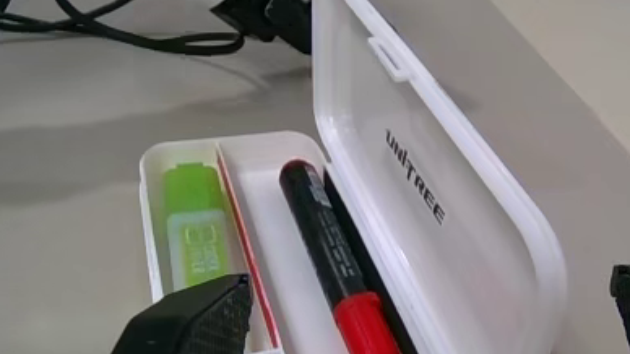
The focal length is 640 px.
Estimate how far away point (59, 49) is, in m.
0.393
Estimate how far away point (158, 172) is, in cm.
30.5
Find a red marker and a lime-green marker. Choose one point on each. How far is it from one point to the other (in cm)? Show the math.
Red marker: pixel (366, 332), depth ~ 23.4 cm
Lime-green marker: pixel (195, 200), depth ~ 27.7 cm
Gap across the image ~ 9.0 cm
Depth gap = 27.7 - 23.4 = 4.3 cm
Distance = sqrt(gap across the image**2 + depth gap**2) = sqrt(9.0**2 + 4.3**2) = 10.0 cm
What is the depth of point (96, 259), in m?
0.270
